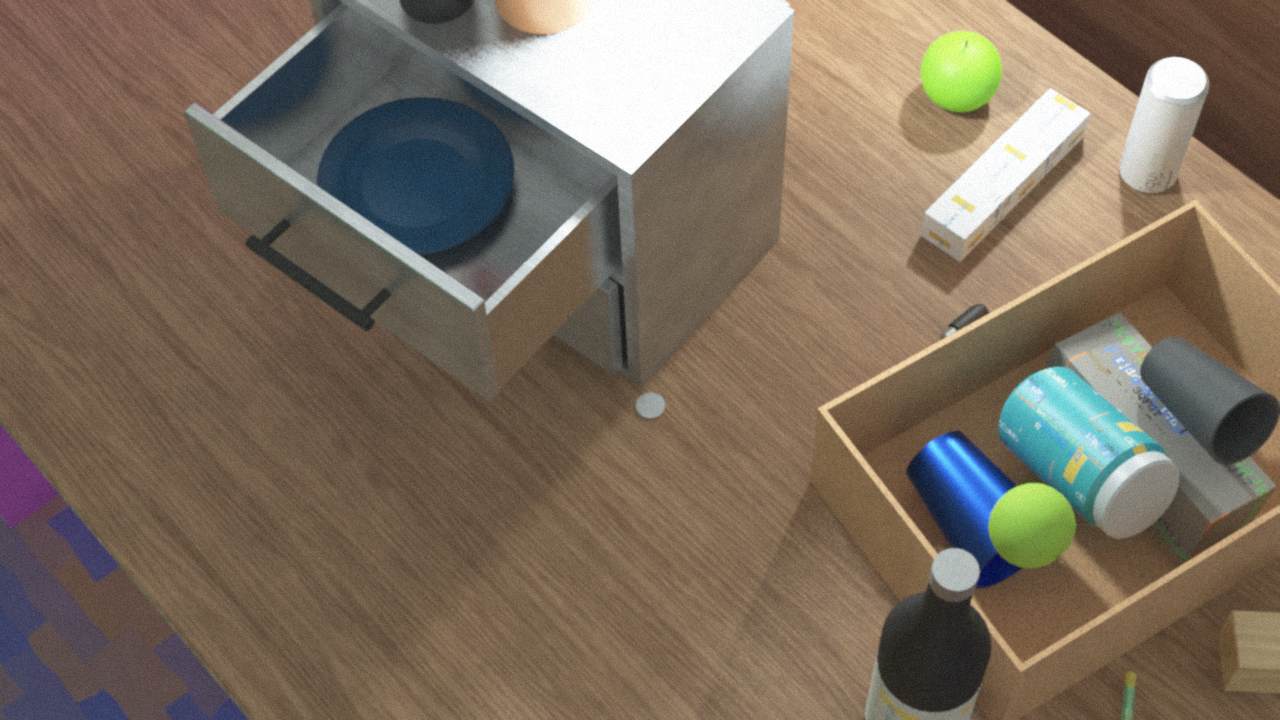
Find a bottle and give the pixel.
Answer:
[932, 648]

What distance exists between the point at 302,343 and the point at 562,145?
31.8 cm

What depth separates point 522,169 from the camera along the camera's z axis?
1.564 meters

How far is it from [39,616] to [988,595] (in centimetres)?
149.0

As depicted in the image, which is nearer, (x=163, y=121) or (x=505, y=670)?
(x=505, y=670)

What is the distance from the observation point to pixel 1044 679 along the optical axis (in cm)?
142.1

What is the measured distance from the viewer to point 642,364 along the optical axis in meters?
1.609

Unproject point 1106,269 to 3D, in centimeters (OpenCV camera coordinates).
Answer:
(38.9, -7.5, 157.8)

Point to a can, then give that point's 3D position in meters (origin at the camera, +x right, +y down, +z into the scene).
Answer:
(1163,124), at (0.456, -0.205, 1.648)

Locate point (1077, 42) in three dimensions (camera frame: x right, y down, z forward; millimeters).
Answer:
(519, -377, 2245)

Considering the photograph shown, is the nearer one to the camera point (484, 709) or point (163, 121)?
point (484, 709)

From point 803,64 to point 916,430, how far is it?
0.416m

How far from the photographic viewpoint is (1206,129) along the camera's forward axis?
216.0cm

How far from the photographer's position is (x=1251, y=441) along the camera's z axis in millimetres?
1482

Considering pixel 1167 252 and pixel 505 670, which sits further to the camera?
pixel 1167 252

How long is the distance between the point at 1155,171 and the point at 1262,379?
21.8cm

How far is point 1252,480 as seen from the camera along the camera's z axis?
4.905 ft

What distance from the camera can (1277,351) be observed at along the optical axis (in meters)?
1.571

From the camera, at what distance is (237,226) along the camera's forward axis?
1.741m
